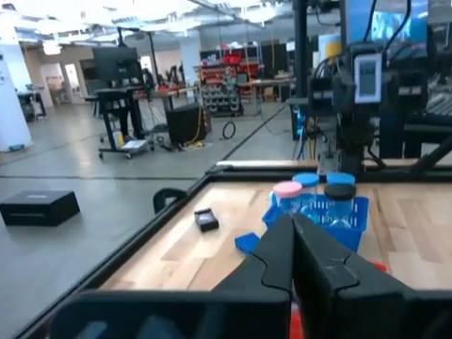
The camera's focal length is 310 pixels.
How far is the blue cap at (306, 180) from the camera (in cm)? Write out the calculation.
Real span ≈ 4.0 cm
Endpoints: (293, 180), (318, 180)
Span in the image = 318 - 293 = 25 px
Distance from the camera = focal length * real span / span in the image = 310 * 4.0 / 25 = 49.6 cm
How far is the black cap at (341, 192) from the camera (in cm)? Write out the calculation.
Real span ≈ 4.3 cm
Endpoints: (324, 192), (355, 192)
Span in the image = 355 - 324 = 31 px
Distance from the camera = focal length * real span / span in the image = 310 * 4.3 / 31 = 43.0 cm
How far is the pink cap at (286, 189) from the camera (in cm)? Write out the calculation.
Real span ≈ 4.3 cm
Endpoints: (273, 189), (301, 189)
Span in the image = 301 - 273 = 28 px
Distance from the camera = focal length * real span / span in the image = 310 * 4.3 / 28 = 47.6 cm
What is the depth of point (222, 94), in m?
5.603
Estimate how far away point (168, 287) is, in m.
0.424
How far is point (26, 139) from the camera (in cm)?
516.2
